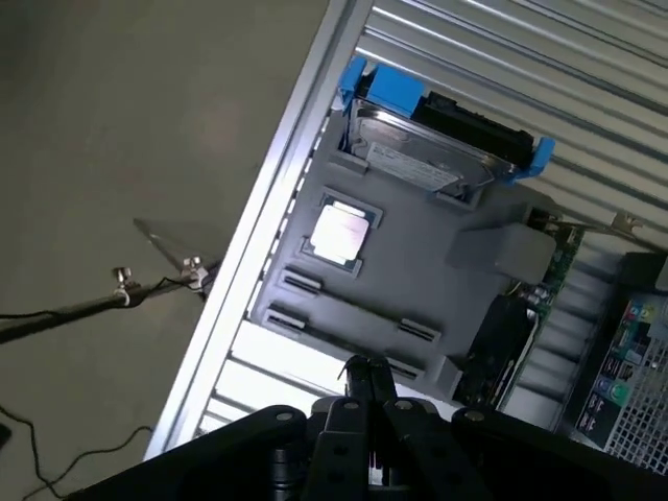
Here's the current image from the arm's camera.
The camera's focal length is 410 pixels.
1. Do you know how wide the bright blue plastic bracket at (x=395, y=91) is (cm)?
2.5
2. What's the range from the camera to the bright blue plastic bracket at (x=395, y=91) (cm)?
21.1
